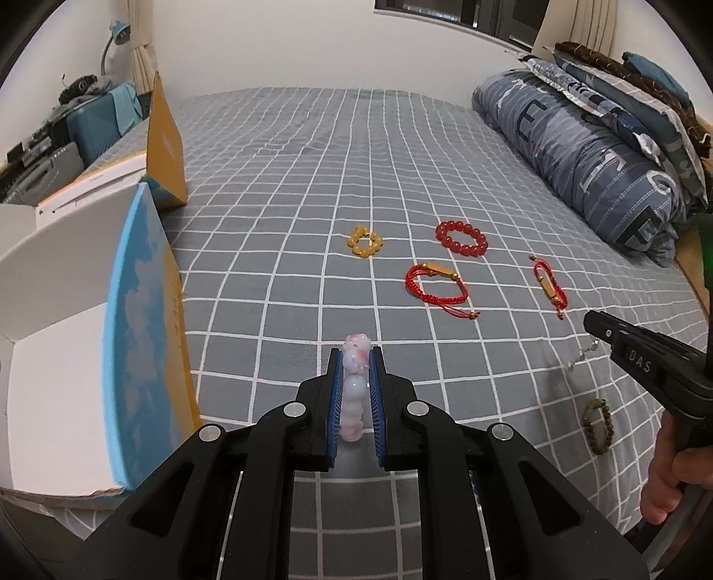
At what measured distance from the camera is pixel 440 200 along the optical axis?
0.424 m

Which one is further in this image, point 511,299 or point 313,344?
point 511,299

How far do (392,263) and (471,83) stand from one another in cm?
108.8

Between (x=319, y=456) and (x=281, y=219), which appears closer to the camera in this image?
(x=319, y=456)

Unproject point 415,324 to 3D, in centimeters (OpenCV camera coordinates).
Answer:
(5.5, 2.8, 24.0)

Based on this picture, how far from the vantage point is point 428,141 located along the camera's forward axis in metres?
0.660

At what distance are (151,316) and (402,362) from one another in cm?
19.0

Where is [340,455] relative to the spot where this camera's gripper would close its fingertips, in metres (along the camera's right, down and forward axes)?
(-0.009, 0.076, 0.032)

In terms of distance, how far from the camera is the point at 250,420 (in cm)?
17.3

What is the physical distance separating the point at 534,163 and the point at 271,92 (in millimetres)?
966

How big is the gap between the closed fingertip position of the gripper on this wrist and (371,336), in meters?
0.100

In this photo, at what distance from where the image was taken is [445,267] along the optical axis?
0.294 meters

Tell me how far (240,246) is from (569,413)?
394 millimetres

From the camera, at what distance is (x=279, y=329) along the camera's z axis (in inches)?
8.84

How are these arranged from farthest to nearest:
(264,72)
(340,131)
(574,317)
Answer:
1. (264,72)
2. (340,131)
3. (574,317)

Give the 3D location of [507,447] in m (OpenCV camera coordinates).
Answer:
(0.039, 0.040, 0.054)

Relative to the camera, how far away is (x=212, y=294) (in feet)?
0.793

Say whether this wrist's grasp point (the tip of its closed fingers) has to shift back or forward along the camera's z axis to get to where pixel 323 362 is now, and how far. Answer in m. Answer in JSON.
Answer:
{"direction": "forward", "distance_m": 0.080}

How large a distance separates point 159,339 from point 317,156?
48.1 centimetres

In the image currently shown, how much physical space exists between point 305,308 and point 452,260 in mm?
180

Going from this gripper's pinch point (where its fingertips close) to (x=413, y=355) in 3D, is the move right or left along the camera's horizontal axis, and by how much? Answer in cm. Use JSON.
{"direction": "right", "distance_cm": 4.9}

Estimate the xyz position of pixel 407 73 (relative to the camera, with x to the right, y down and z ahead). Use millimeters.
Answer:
(211, -876, 821)

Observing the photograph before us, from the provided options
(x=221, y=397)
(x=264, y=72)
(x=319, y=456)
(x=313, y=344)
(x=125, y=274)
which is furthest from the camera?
(x=264, y=72)

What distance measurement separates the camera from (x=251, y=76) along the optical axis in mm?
806

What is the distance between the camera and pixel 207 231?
0.309 m

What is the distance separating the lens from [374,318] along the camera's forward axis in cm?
24.1

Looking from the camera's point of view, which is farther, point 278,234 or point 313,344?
point 278,234
